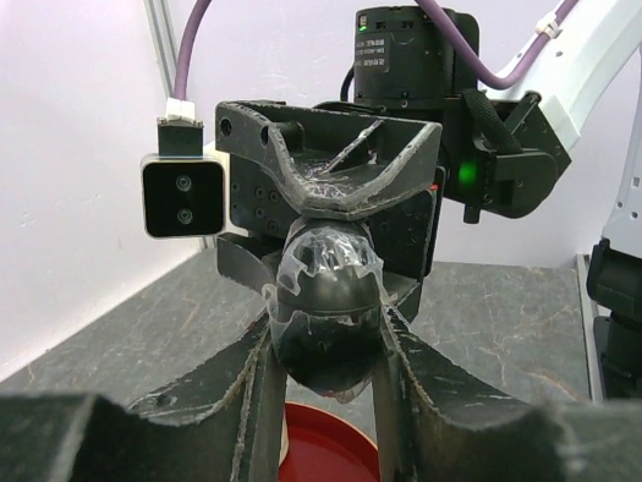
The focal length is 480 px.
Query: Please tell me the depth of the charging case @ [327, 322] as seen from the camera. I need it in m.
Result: 0.106 m
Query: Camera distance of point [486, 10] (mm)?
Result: 686 mm
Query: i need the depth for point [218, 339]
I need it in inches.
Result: 26.1 in
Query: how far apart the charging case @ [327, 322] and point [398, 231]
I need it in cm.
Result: 9.7 cm
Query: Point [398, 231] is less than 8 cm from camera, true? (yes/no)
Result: no
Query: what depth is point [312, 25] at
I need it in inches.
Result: 31.4 in
